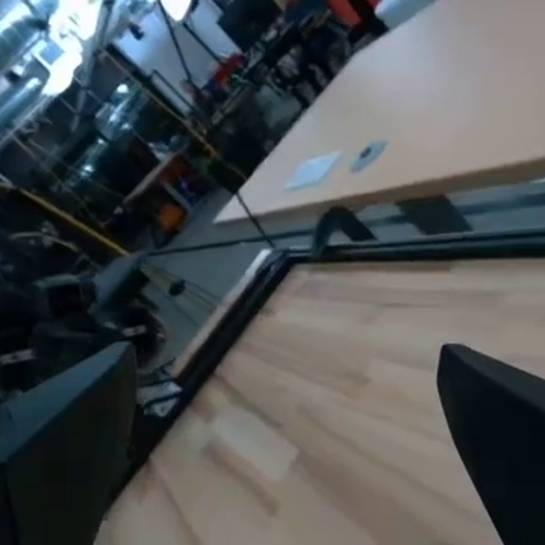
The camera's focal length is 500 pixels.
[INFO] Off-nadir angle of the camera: 69 deg
